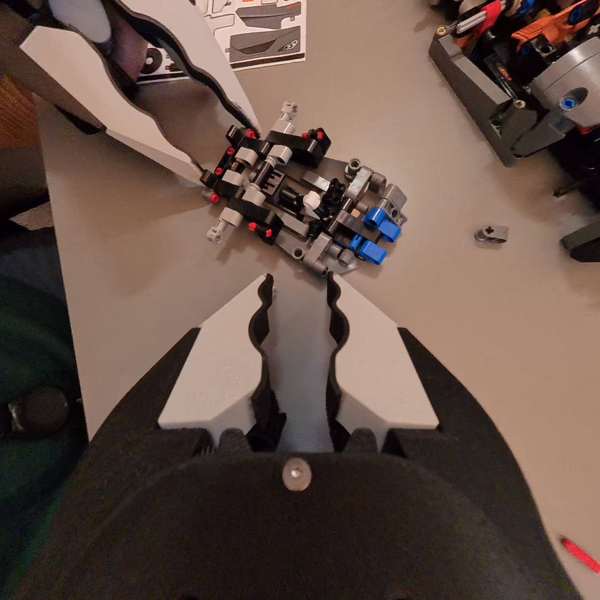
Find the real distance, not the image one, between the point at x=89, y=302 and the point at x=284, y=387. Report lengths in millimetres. 159
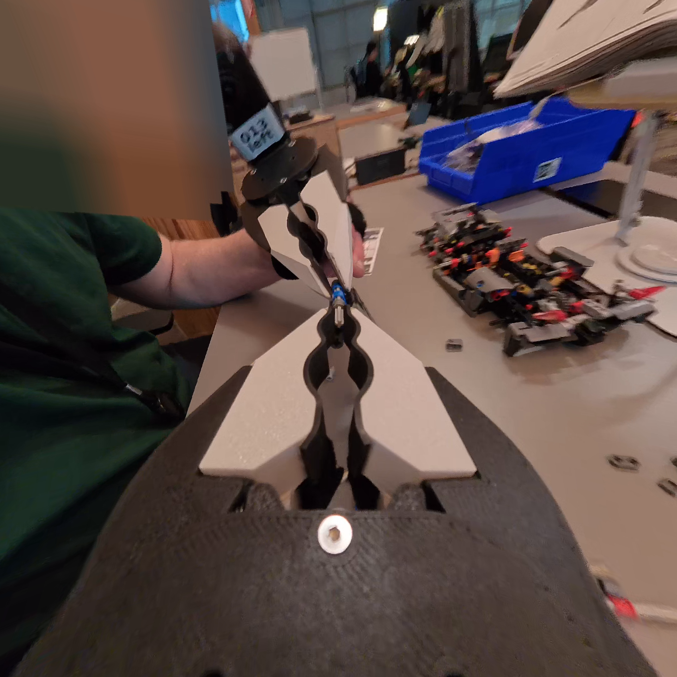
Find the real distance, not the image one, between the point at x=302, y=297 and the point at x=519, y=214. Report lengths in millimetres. 387
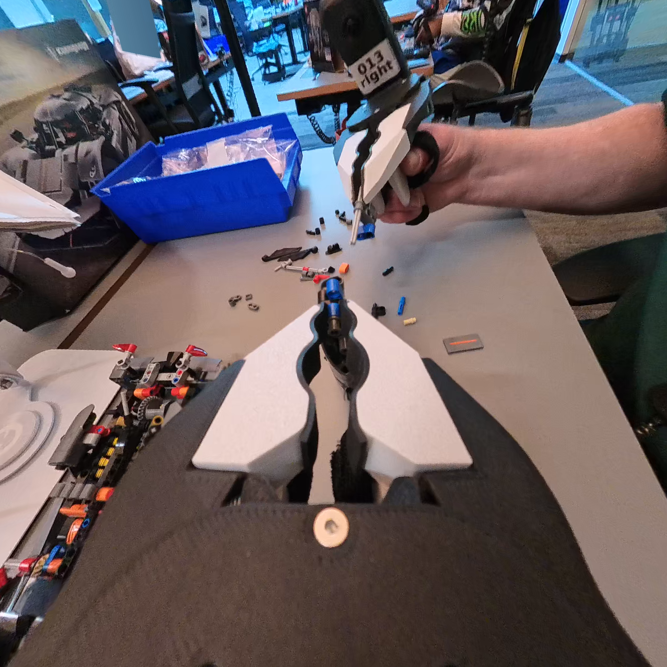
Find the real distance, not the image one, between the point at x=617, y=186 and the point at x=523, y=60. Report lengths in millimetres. 2014
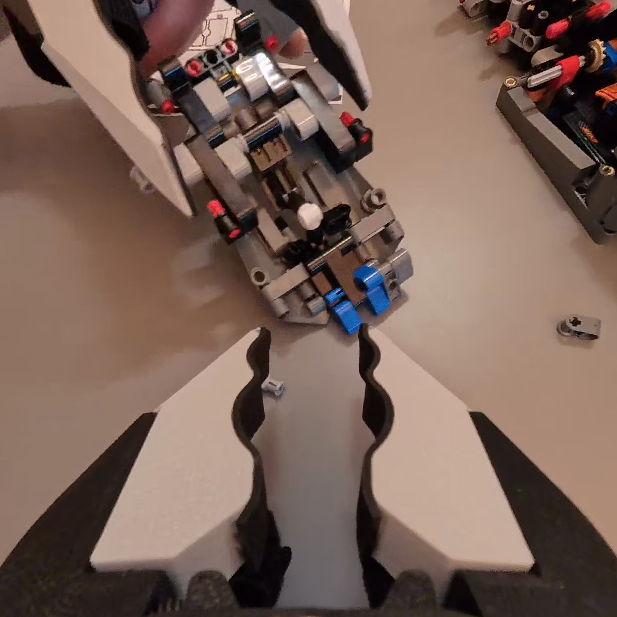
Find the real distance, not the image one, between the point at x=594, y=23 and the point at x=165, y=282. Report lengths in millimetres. 240
